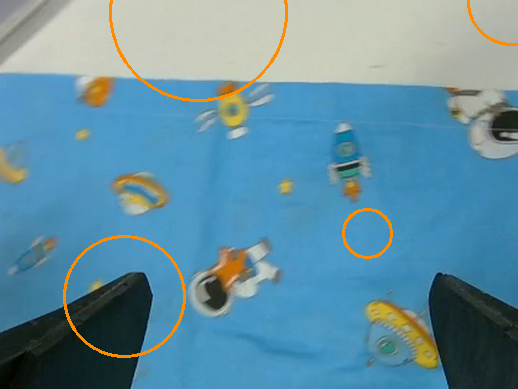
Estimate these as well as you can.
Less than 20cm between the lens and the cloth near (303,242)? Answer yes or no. no
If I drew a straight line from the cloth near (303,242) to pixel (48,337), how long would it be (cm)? 25.9cm
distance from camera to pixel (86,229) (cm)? 43.3cm
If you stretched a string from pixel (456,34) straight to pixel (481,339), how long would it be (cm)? 27.0cm
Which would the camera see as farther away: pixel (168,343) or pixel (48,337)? pixel (168,343)
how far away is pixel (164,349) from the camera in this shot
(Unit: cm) 37.8cm
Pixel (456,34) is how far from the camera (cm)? 31.9cm
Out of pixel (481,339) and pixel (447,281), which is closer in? pixel (481,339)
